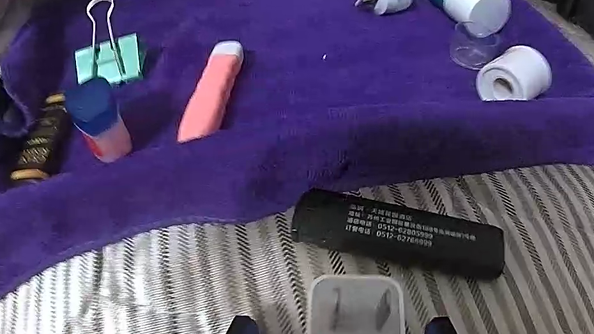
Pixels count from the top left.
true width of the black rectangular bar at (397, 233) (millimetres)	22
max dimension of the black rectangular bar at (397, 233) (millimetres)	79
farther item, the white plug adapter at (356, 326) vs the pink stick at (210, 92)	pink stick
